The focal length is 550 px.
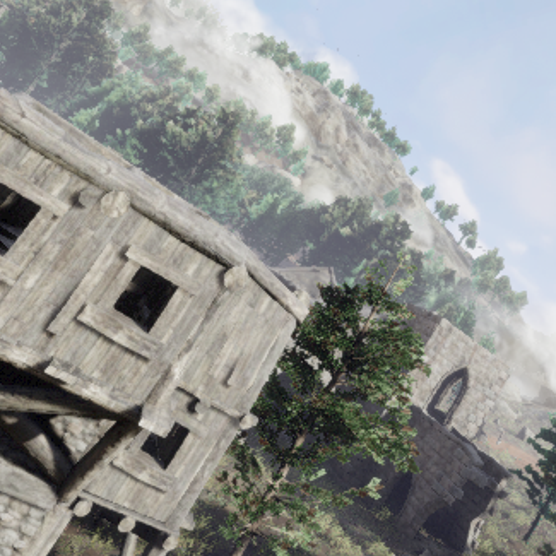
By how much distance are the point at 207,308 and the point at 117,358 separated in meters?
1.59

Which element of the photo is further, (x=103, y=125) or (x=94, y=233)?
(x=103, y=125)

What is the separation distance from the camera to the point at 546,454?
28055mm

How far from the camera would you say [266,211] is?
73.1m

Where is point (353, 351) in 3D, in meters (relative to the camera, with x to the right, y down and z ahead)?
(2.25, 2.11, 15.91)

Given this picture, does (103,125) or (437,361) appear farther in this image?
(103,125)

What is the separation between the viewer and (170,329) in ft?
32.1

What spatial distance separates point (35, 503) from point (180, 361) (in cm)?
440

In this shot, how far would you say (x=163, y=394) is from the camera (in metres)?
9.84

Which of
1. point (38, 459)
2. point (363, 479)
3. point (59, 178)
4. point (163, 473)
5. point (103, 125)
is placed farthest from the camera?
point (103, 125)

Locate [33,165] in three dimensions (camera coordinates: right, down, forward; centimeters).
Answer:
(-358, -174, 901)

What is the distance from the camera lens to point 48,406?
32.8ft

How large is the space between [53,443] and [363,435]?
6.86 m

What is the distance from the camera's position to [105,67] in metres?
77.8

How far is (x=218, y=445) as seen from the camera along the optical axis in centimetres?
1275

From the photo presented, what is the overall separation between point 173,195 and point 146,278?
7604 mm

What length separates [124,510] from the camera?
40.7ft

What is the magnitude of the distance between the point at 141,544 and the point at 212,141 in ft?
132

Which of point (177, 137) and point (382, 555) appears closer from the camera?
point (382, 555)

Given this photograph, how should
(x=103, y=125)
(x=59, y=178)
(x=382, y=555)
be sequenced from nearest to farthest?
(x=59, y=178), (x=382, y=555), (x=103, y=125)

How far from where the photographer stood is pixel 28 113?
29.1 feet

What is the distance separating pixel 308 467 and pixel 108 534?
6309 mm

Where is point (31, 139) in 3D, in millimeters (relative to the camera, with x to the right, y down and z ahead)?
(-3565, -2101, 8877)
